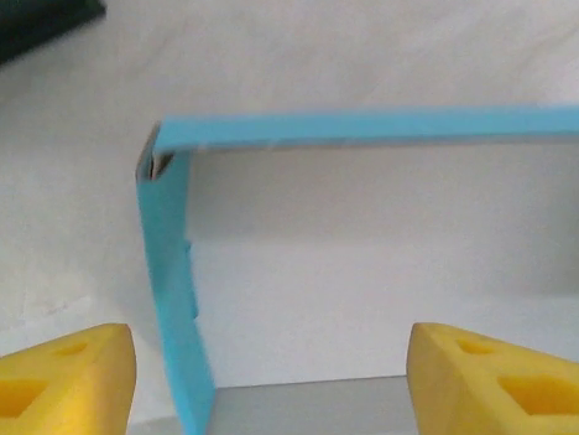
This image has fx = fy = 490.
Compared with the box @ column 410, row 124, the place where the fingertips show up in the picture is lower.
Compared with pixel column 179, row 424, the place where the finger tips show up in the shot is higher.
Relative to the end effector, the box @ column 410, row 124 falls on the right.
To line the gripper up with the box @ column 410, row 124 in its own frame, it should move 0.04 m to the right and 0.03 m up.
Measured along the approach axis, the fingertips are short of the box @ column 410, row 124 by 0.05 m.
